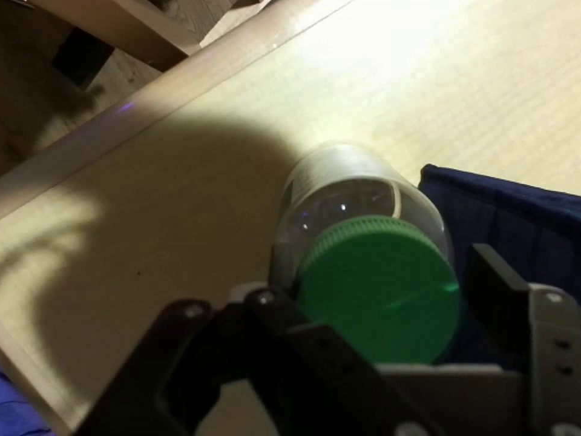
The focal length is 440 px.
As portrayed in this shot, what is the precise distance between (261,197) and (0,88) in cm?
107.5

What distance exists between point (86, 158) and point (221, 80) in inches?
4.21

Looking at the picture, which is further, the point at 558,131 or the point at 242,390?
the point at 242,390

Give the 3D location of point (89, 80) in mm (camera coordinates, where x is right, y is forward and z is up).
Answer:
(-477, 1066, 328)

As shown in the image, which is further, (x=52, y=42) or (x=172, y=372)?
(x=52, y=42)

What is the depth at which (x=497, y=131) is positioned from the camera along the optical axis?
0.973 feet

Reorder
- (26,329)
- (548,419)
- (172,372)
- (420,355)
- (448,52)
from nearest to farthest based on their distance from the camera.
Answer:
(548,419)
(172,372)
(420,355)
(448,52)
(26,329)

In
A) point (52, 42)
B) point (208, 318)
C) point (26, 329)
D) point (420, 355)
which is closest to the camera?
point (208, 318)

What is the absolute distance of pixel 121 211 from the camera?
31.5cm

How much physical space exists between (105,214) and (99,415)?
25.6cm

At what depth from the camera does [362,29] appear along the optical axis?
0.281 meters

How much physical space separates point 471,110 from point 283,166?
0.427ft

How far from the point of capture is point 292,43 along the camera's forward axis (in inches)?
11.18

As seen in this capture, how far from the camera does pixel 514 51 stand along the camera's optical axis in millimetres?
283

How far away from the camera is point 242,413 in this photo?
359 millimetres

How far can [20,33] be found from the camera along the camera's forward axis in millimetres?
1058

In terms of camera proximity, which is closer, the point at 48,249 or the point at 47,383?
the point at 48,249

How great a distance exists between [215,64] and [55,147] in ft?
0.411

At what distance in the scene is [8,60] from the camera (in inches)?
42.26

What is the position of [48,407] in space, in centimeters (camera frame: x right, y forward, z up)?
(-20.2, 37.3, -15.8)

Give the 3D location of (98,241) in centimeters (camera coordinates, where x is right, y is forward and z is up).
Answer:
(-13.8, 32.1, -1.7)

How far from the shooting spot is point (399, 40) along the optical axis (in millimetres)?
283

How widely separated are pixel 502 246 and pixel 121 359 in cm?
28.5
